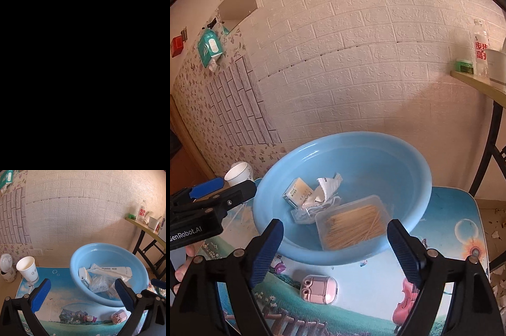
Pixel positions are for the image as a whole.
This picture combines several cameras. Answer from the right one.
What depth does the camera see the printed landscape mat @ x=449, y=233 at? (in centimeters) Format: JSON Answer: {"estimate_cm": 19.1}
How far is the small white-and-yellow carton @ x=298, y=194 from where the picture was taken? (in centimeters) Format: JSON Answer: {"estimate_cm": 26.6}
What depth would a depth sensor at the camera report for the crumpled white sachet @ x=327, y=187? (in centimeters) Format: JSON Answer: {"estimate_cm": 24.5}
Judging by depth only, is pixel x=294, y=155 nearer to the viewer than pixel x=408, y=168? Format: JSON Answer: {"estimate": false}
